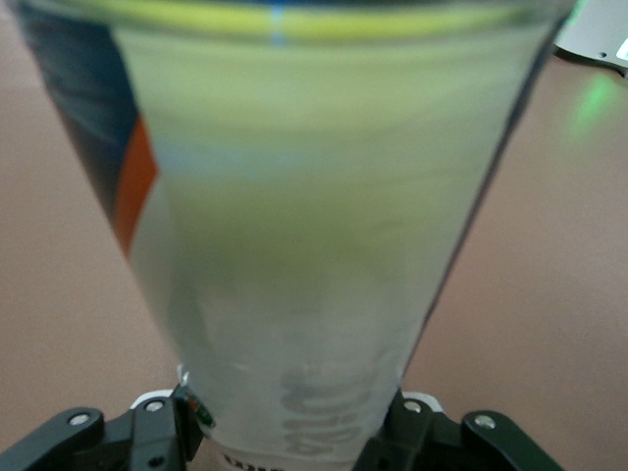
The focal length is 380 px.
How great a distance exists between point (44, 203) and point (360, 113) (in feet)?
1.073

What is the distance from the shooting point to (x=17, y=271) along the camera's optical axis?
25.6 centimetres

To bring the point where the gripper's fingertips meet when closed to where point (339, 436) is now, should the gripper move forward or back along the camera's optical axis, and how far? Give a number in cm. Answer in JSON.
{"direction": "back", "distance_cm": 5.8}

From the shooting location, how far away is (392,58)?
0.210 ft

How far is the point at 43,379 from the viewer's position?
8.17 inches

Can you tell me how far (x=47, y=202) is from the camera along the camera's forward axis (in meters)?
0.303

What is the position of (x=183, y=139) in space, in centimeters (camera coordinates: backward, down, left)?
(-6.7, -1.8, 2.4)

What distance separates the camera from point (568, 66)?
1.875 feet

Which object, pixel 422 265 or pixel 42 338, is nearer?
pixel 422 265

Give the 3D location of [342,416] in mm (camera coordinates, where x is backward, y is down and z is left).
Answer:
(-102, 48, -7)

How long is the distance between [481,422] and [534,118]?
45.2 centimetres

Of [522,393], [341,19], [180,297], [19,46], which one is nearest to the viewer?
[341,19]

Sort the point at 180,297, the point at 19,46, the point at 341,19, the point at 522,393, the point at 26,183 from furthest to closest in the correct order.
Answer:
the point at 19,46, the point at 26,183, the point at 522,393, the point at 180,297, the point at 341,19

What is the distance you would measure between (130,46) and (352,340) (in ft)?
0.242

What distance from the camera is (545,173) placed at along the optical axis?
37.2cm

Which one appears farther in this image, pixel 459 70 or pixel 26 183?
pixel 26 183

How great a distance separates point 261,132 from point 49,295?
0.249 meters

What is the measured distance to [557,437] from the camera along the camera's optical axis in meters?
0.202

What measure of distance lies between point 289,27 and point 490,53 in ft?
0.129

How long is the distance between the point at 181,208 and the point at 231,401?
56 mm

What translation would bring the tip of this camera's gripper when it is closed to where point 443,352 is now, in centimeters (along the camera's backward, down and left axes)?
(-6.8, 0.7, -8.8)

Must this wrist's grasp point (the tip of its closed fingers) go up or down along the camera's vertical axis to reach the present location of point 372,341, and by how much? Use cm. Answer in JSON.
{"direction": "up", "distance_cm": 3.7}

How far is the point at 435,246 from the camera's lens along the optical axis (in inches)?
3.95

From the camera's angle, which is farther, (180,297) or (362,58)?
(180,297)

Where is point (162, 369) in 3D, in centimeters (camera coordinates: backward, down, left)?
(-21.5, 7.4, 8.8)

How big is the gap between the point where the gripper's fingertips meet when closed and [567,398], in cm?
16.6

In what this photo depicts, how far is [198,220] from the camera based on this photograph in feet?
0.242
